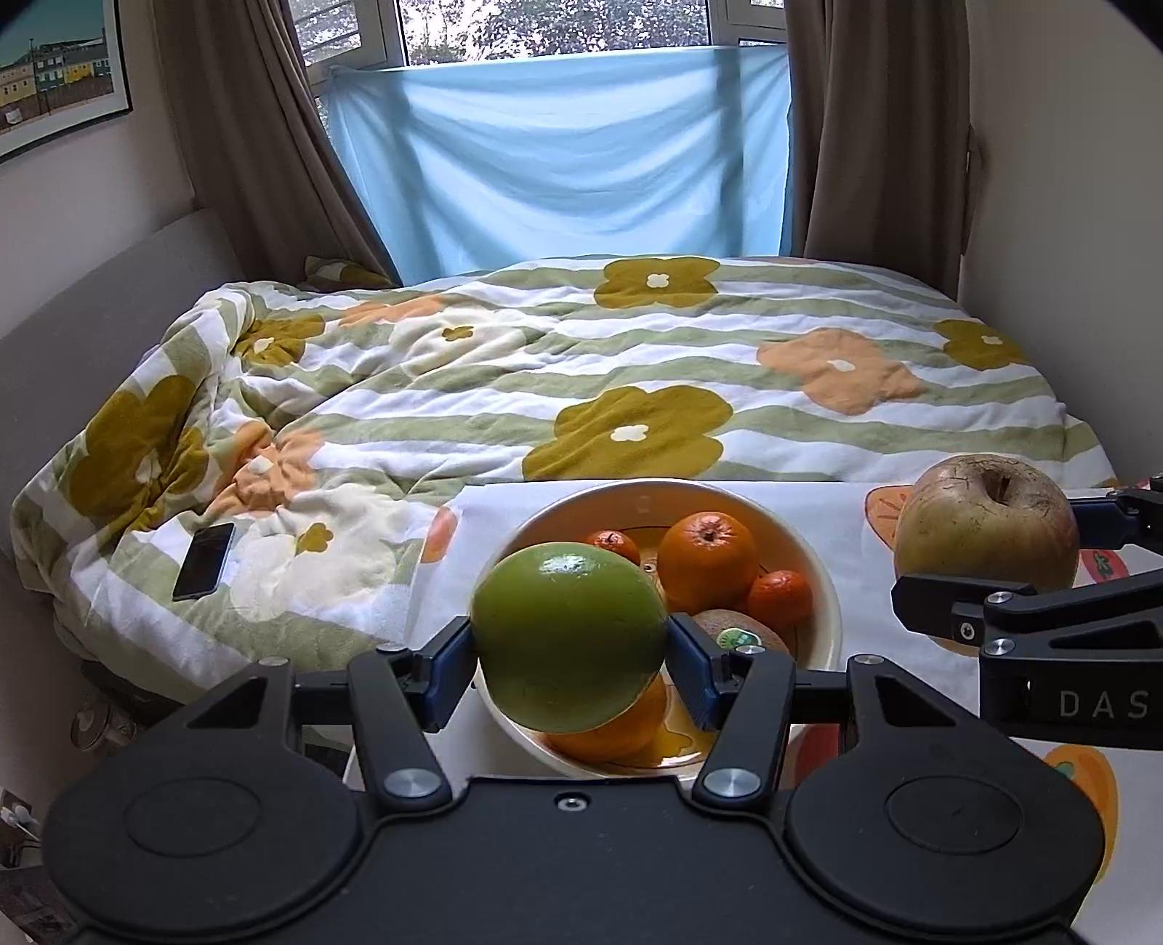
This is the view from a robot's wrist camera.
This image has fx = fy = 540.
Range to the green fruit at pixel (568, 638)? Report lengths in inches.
4.8 inches
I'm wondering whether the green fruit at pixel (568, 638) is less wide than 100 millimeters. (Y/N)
Y
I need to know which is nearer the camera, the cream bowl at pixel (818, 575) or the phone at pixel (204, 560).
the cream bowl
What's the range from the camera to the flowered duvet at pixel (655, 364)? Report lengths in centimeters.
85.7 centimeters
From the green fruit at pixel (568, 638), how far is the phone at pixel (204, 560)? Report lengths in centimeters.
72.8 centimeters
